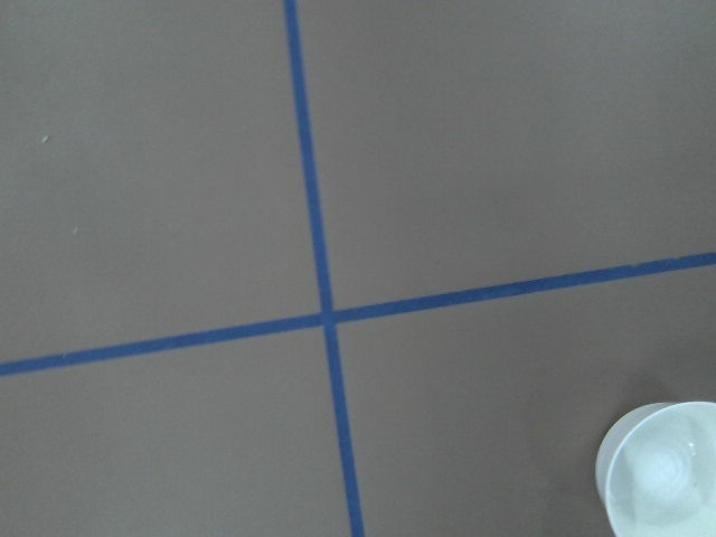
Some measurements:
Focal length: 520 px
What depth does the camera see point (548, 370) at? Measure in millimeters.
approx. 399 mm
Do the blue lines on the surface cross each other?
Yes, they cross.
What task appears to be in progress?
Possibly handling a white container
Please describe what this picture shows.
The picture shows a greyish-brown surface divided by two crossing blue lines, with a round white cup-like container partly visible in the lower right corner.
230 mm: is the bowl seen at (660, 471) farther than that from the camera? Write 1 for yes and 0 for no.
1
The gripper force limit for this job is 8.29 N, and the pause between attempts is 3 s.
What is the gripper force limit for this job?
The gripper force limit is 8.29 N.
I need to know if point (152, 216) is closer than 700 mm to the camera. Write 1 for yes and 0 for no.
1
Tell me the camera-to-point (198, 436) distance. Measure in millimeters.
approx. 401 mm
